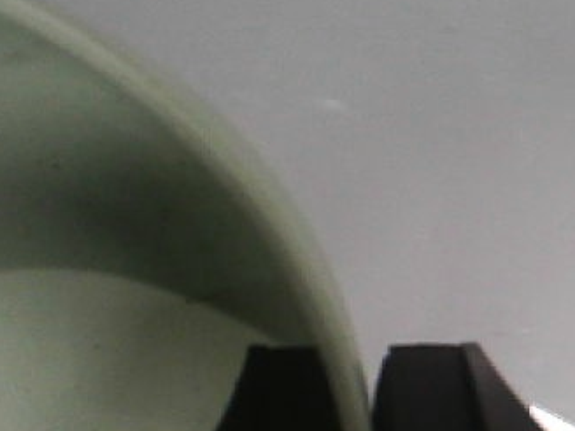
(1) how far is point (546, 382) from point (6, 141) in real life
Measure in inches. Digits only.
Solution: 6.2
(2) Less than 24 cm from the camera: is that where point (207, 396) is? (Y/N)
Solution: Y
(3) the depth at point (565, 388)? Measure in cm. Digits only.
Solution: 23.5
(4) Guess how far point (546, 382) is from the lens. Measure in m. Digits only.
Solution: 0.236
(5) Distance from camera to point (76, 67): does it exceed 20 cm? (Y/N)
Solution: Y
